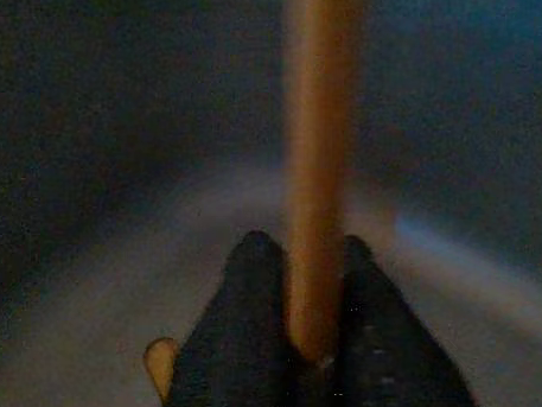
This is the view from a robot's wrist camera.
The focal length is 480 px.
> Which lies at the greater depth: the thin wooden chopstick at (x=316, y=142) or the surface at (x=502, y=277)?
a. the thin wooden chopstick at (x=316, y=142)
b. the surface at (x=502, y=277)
b
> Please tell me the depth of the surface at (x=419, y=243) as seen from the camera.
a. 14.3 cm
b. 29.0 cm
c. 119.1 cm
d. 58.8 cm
b
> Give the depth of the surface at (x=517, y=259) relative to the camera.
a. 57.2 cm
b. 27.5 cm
b
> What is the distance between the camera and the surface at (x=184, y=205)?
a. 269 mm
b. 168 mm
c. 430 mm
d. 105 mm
a
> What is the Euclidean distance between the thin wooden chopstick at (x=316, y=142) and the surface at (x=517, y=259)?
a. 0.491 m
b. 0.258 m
b
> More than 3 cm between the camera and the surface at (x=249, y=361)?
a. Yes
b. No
a
